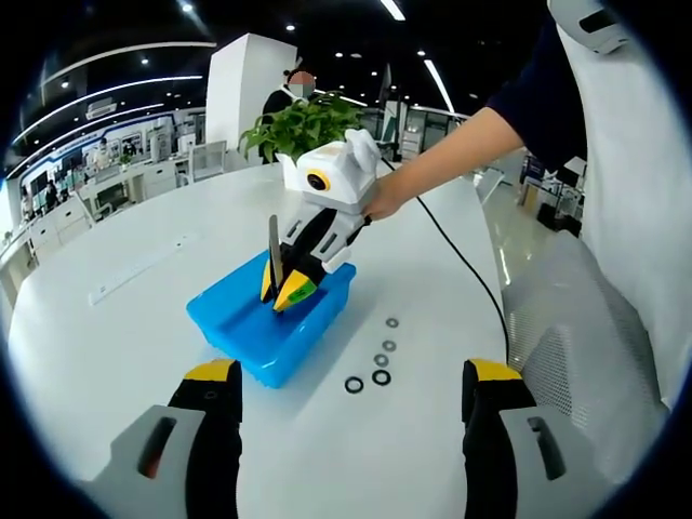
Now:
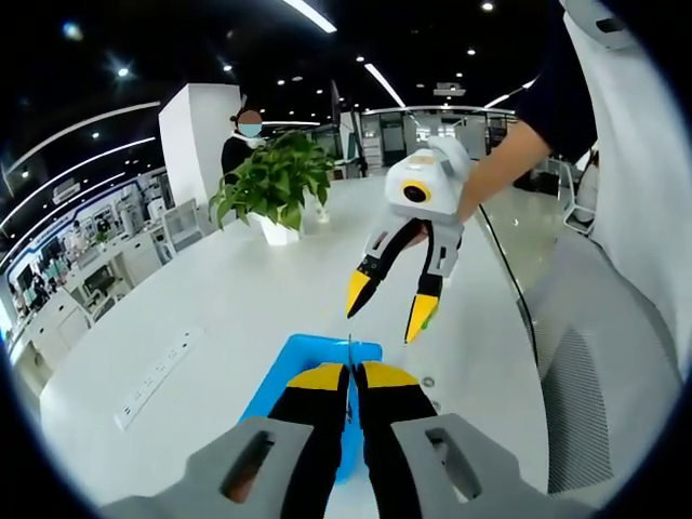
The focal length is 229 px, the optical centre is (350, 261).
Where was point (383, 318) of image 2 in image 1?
[366, 262]
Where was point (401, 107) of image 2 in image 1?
[450, 112]
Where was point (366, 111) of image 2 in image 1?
[414, 106]
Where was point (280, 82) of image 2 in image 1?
[338, 55]
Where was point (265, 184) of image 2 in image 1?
[298, 128]
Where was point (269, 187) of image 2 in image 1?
[301, 133]
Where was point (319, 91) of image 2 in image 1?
[374, 73]
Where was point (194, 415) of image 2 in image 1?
[161, 299]
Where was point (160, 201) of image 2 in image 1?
[191, 137]
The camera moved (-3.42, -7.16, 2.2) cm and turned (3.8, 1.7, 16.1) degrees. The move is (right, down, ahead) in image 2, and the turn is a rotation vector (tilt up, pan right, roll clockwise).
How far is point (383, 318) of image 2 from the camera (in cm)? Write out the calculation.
In image 1: (366, 262)
Lens distortion: small
Corrected for the turn = (366, 262) rotated by (-3.8, -1.7, -16.1) degrees = (361, 273)
Disparity in y = 273 - 318 = -45 px
Pixels from centre = 273 - 261 = 12 px
Depth = (focal length × move down - pixels from centre × move ahead) / disparity = (229 × (-7.16) - 12 × 2.2) / (-45) = (-1639.64 - 26.4) / (-45) = -1666.04 / (-45) = 37.0 cm
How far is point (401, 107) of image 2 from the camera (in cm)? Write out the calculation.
In image 1: (450, 112)
Lens distortion: too large to triangulate
Depth ≈ 475.8 cm
